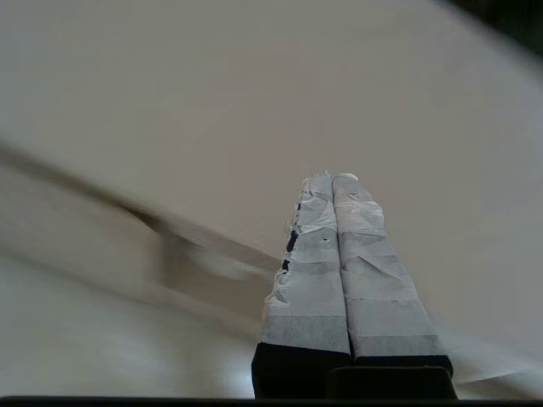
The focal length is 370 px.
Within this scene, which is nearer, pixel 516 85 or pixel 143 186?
pixel 143 186

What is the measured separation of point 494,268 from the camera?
25.6cm

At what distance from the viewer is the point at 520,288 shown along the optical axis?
0.26 metres

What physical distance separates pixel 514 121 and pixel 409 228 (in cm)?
17.1

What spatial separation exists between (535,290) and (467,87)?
17.8 centimetres

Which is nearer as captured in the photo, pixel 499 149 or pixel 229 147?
pixel 229 147

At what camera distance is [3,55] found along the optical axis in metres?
0.20

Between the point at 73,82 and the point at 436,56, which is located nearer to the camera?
the point at 73,82

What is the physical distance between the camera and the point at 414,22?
0.31m

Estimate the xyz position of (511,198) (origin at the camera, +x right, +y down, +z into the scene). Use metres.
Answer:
(0.197, -0.004, 0.285)

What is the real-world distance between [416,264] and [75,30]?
24.8 centimetres

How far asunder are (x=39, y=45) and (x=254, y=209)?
0.14 meters

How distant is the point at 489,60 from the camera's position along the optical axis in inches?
13.02

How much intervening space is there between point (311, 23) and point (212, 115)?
116 millimetres

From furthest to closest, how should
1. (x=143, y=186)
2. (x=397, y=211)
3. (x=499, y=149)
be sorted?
(x=499, y=149) > (x=397, y=211) > (x=143, y=186)

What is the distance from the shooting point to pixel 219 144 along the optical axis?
0.22 metres

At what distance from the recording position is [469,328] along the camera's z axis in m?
0.23

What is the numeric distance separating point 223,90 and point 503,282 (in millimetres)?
239

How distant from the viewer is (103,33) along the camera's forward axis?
0.22m

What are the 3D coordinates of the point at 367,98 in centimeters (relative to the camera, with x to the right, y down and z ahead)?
(7.1, -7.8, 26.8)

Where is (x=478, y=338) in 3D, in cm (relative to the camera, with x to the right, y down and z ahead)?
(13.9, 9.1, 23.4)

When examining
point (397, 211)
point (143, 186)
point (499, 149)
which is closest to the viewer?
point (143, 186)

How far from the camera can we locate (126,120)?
207 mm
